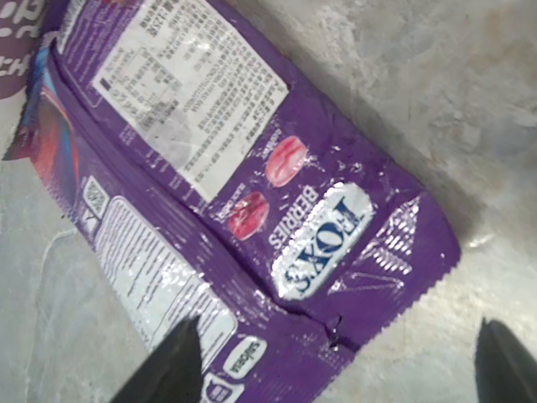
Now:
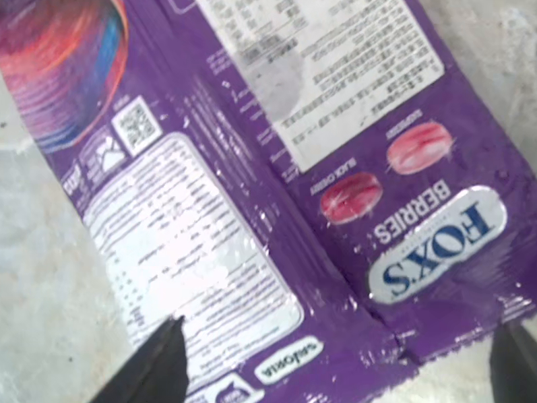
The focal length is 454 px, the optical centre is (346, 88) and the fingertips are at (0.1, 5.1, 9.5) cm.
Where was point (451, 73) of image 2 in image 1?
[293, 88]
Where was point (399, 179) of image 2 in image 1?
[277, 192]
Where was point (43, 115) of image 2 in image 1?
[58, 201]
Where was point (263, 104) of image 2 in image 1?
[167, 157]
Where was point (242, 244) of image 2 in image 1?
[179, 270]
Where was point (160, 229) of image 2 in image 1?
[129, 269]
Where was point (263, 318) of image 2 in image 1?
[209, 326]
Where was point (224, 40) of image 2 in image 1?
[127, 117]
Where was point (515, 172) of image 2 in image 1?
[365, 160]
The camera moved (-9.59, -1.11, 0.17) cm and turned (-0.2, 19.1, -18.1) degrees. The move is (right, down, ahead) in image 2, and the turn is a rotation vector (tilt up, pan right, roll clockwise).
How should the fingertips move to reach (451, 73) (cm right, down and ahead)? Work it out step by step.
Same point in image 1: (293, 88)
Lens distortion: small
Corrected for the turn = (293, 88) rotated by (0.2, -19.1, 18.1) degrees = (133, 43)
Parallax in x = 133 - 451 = -318 px
Pixels from centre = 133 - 346 = -213 px
Depth = (focal length * move right - pixels from centre * move ahead) / parallax = (454 * (-9.59) - (-213) * 0.17) / (-318) = (-4353.86 - (-36.21)) / (-318) = -4317.65 / (-318) = 13.6 cm
Right of the camera = (x - centre x) * depth / focal length = (451 - 346) * 13.6 / 454 = 3.1 cm
Down from the camera = (y - centre y) * depth / focal length = (73 - 88) * 13.6 / 454 = -0.4 cm
Offset = (right, down, depth) - fingertips = (3.1, -0.4, 13.6) - (0.1, 5.1, 9.5) = (3.0, -5.5, 4.1) cm
Between the fingers? no
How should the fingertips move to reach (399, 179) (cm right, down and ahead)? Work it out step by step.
Same point in image 1: (277, 192)
Lens distortion: small
Corrected for the turn = (277, 192) rotated by (0.2, -19.1, 18.1) degrees = (76, 148)
Parallax in x = 76 - 399 = -323 px
Pixels from centre = 76 - 346 = -270 px
Depth = (focal length * move right - pixels from centre * move ahead) / parallax = (454 * (-9.59) - (-270) * 0.17) / (-323) = (-4353.86 - (-45.9)) / (-323) = -4307.96 / (-323) = 13.3 cm
Right of the camera: about 1.5 cm
Down from the camera: about 2.5 cm
Offset = (right, down, depth) - fingertips = (1.5, 2.5, 13.3) - (0.1, 5.1, 9.5) = (1.4, -2.6, 3.8) cm
Between the fingers? no
